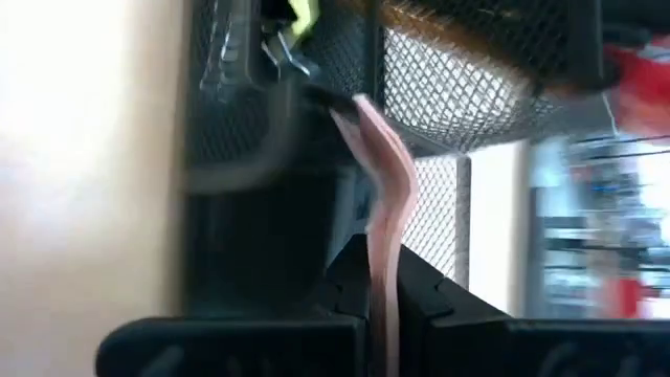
The point at <4, 268>: less than 10 cm from camera? (yes/no) Yes.
what is distance of the point at <5, 143> to the camera It's 6.3 cm away.
What's the range from the camera to the point at <623, 345>? It's roughly 3.4 cm from the lens.
